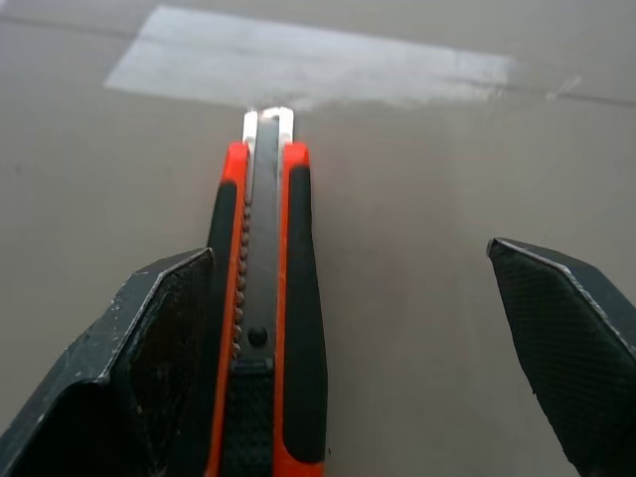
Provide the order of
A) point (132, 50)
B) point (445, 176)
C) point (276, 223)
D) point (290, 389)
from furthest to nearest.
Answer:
1. point (132, 50)
2. point (445, 176)
3. point (276, 223)
4. point (290, 389)

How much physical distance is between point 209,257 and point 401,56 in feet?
0.423

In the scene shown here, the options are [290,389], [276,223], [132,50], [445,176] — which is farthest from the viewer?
[132,50]

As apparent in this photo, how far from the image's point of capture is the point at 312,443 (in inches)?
3.11

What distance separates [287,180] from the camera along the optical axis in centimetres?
11.7

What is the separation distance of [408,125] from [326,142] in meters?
0.033

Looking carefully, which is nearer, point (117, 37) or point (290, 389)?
point (290, 389)

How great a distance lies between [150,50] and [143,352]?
0.156 metres

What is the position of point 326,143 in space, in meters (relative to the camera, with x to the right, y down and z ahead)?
(0.002, -0.035, 0.145)

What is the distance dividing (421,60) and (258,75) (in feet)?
0.232

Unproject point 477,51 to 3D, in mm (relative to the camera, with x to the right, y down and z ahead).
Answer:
(70, -83, 174)

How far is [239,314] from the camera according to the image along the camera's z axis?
0.101 metres

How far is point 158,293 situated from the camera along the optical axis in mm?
70

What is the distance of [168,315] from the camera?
0.070 meters

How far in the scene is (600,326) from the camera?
0.061 meters

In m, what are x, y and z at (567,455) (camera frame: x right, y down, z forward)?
(0.043, 0.038, 0.068)

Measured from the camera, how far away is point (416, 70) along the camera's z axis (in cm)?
16.7

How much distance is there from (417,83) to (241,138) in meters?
0.077

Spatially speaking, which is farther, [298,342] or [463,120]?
[463,120]

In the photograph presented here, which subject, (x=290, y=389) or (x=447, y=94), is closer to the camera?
(x=290, y=389)

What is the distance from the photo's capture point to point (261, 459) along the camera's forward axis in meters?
0.080

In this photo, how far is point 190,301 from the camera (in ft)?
0.272
